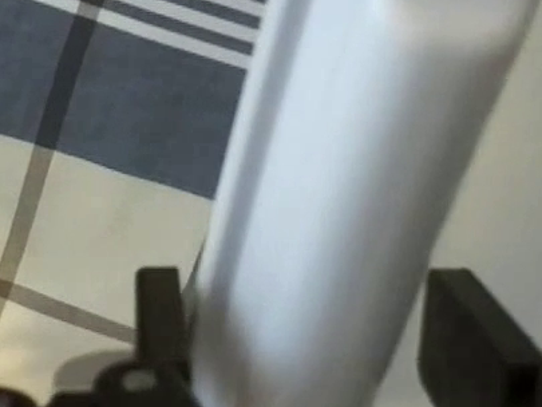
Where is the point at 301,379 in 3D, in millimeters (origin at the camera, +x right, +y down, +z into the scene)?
(4, 26, 149)

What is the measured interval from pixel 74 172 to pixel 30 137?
0.03 meters

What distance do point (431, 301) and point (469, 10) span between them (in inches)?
2.42

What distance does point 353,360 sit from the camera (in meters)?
0.15

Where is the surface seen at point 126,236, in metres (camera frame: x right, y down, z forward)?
(-0.067, 0.015, 0.445)

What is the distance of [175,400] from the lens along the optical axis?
0.395 ft

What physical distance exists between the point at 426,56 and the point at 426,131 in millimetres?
10

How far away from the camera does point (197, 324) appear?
6.34 inches

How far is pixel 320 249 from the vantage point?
0.14 meters

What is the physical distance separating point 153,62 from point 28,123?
6.3 cm

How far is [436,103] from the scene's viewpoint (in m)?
0.13

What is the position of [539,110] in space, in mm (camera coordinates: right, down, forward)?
(105, -37, 409)

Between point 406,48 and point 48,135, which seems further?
point 48,135

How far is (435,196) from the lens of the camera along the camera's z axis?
0.448 ft

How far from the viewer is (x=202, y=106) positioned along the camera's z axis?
1.358 ft

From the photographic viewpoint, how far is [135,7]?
1.292 feet

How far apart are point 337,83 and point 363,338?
39mm

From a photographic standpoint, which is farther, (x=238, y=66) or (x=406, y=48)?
(x=238, y=66)

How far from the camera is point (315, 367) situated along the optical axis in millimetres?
148

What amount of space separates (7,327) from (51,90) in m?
0.13
